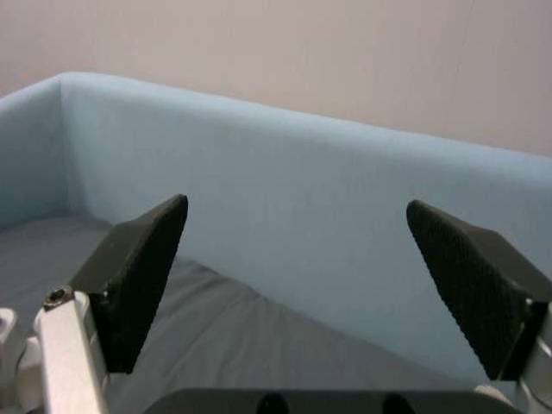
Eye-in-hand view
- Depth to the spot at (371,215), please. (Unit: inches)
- 24.9 inches
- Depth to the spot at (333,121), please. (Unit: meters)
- 0.651 meters
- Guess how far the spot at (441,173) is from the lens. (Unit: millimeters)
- 568 millimeters
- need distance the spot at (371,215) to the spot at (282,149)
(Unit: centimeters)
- 23.7 centimeters
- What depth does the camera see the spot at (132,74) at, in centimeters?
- 95.9 centimeters
